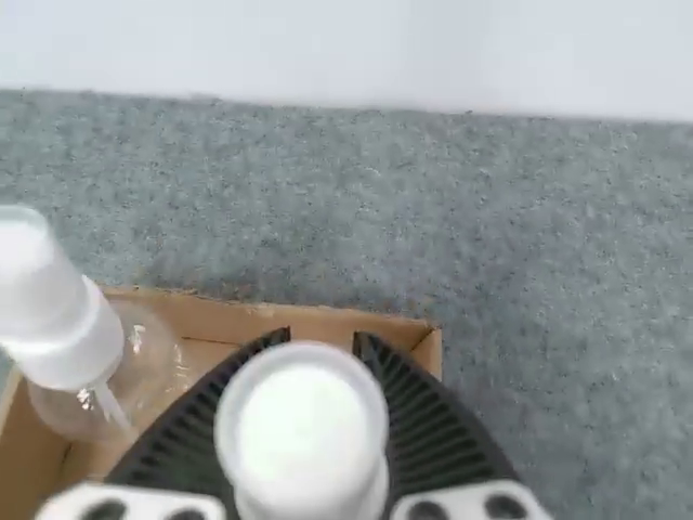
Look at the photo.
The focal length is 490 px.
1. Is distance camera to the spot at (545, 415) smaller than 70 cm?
yep
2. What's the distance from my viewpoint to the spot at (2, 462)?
about 22.8 cm
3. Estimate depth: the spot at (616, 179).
about 40.0 cm
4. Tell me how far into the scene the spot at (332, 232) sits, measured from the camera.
about 38.0 cm
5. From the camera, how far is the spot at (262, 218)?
about 38.8 cm
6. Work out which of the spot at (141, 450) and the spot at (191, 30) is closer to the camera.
the spot at (141, 450)
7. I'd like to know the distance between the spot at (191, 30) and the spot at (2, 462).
about 32.7 cm
